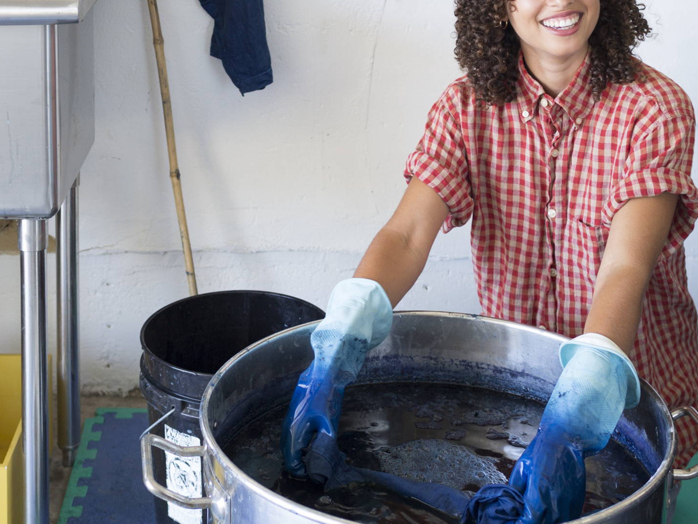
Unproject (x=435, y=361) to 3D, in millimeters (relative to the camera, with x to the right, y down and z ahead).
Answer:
(117, 135, 1793)

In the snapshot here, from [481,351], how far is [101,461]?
4.77ft

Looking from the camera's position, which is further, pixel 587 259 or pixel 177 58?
pixel 177 58

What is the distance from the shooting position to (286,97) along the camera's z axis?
3.08m

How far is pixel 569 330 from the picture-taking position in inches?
87.1

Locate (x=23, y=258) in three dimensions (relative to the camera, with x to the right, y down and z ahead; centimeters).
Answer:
(-61, -1, 242)

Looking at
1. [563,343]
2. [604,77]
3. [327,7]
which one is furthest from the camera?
[327,7]

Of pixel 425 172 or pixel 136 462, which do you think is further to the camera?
pixel 136 462

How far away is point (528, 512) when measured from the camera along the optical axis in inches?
55.0

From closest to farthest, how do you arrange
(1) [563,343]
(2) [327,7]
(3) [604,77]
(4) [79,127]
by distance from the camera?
1. (1) [563,343]
2. (3) [604,77]
3. (4) [79,127]
4. (2) [327,7]

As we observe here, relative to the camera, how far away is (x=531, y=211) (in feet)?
7.18

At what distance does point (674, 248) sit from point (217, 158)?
1313mm

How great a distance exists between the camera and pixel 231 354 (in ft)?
8.99

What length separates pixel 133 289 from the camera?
320cm

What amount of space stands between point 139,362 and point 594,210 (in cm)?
153

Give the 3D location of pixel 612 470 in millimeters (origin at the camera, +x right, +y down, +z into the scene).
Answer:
(315, 249, 1602)

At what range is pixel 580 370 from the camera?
1.44 metres

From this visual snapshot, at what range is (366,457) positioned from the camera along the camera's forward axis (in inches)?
64.2

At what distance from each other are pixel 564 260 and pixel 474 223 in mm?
169

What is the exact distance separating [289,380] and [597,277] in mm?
554

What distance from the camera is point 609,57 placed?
6.83 feet

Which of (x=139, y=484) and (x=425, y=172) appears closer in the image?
(x=425, y=172)

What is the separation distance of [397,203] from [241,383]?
5.11ft
